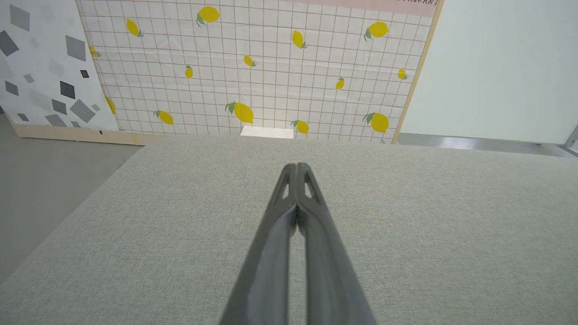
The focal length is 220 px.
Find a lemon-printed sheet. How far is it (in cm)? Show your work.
Position in the image: (213, 67)
Edge pixels: (96, 68), (415, 72)
Size in pixels = sqrt((415 - 96)**2 + (72 - 68)**2) = 319 px
Real size ~ 125.6 cm
Depth = focal length * real size / size in pixels = 220 * 125.6 / 319 = 86.6 cm
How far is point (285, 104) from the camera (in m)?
0.921
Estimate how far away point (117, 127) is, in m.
1.001
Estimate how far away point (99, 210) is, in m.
0.283
